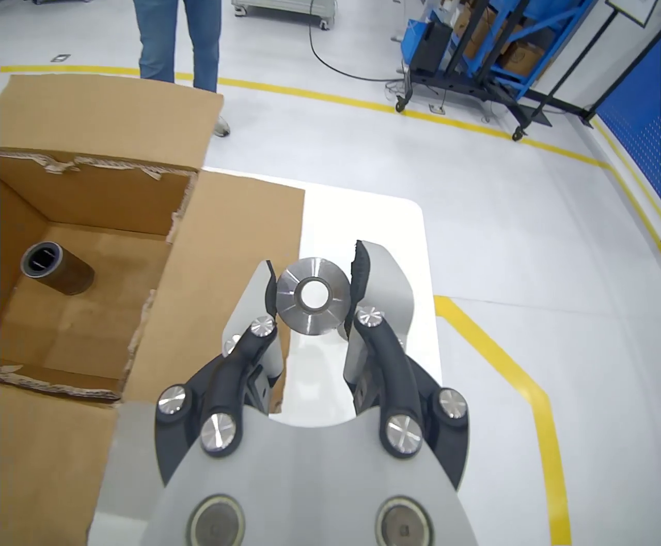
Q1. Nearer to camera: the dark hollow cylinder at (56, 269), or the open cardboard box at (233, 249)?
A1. The open cardboard box.

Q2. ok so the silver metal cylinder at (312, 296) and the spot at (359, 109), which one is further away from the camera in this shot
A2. The spot at (359, 109).

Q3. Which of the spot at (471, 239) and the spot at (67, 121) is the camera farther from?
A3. The spot at (471, 239).

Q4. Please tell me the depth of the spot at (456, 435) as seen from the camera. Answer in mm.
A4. About 61 mm.

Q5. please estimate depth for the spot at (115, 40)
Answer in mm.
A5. About 1738 mm.

